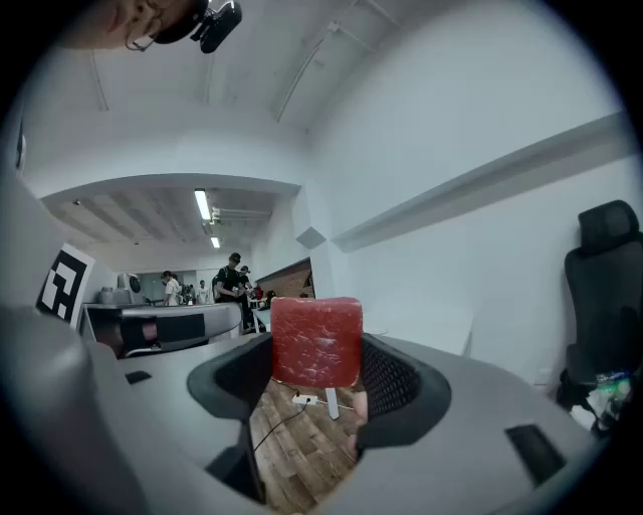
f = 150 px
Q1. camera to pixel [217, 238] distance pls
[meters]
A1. 4.578 meters.

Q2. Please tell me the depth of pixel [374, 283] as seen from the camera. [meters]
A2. 1.258 meters.

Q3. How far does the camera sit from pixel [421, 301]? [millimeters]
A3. 912 millimeters.

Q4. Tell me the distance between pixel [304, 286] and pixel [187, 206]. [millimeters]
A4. 3649 millimeters.

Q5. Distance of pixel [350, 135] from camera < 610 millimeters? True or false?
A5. False.

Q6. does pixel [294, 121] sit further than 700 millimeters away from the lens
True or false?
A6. True.

